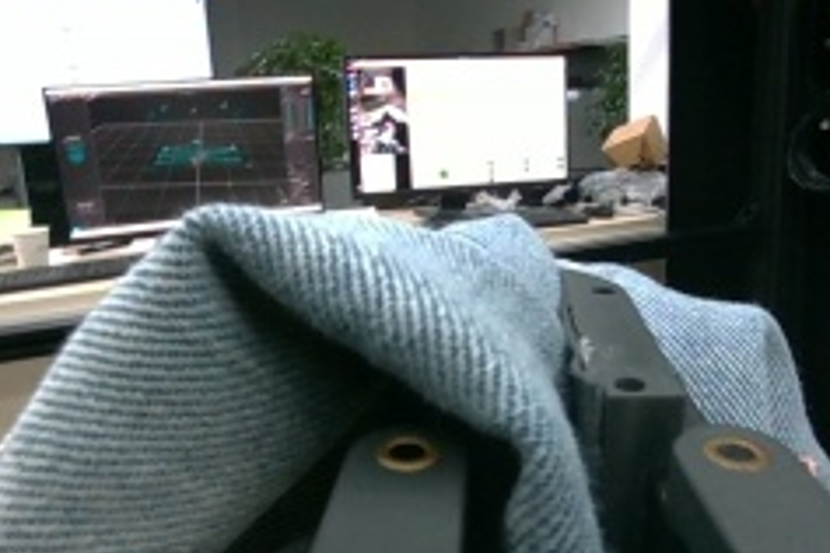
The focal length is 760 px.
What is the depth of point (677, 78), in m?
1.383
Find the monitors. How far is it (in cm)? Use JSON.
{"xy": [457, 127], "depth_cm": 199.0}
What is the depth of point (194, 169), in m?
1.814
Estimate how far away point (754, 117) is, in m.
1.402
